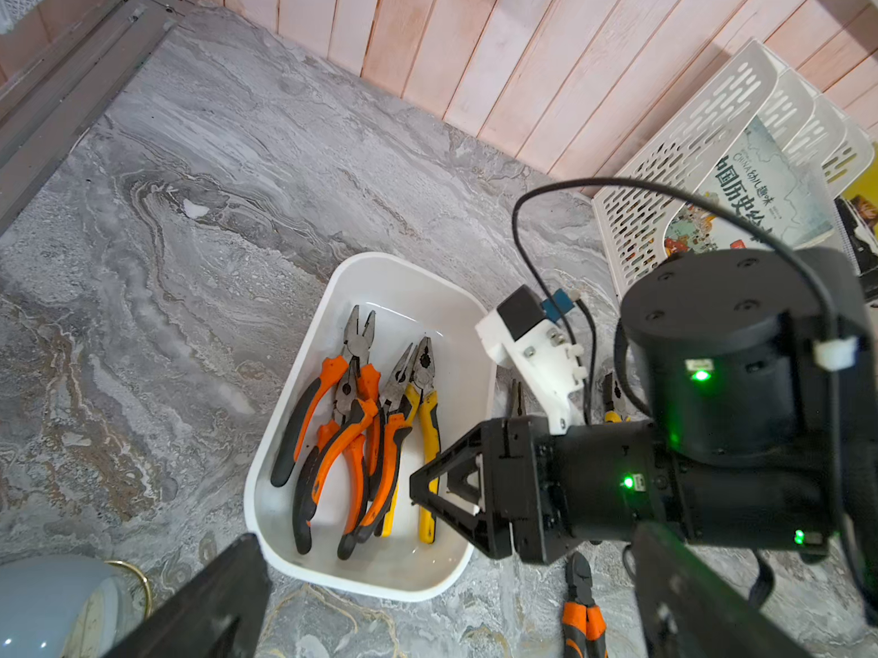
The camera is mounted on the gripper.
Relative to the gripper's fingertips, the white storage box at (x=393, y=567) is positioned 44 mm left, 203 mm down and 123 mm forward.
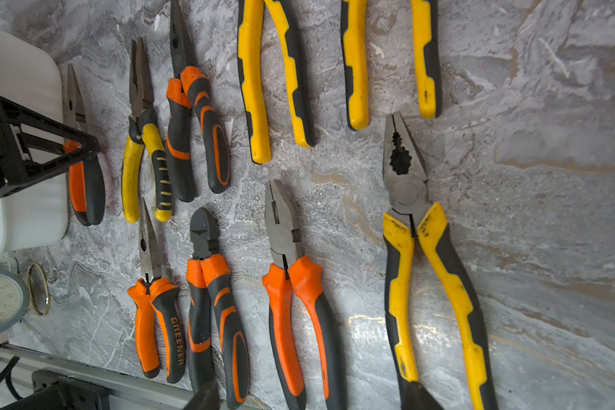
Relative to the gripper's fingertips, the yellow pliers at (x=142, y=130) is positioned 163 mm left, 61 mm up and 209 mm forward.
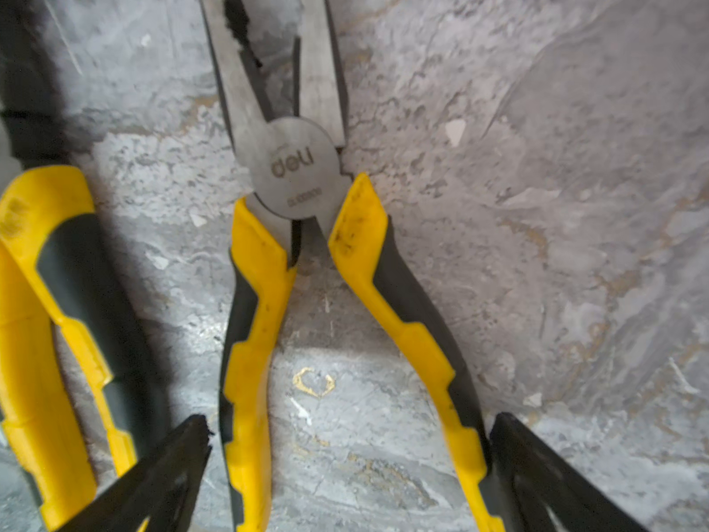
Relative to the gripper's fingertips, the yellow pliers at (x=22, y=231) is positioned 86 mm left, 60 mm up and 8 mm forward.
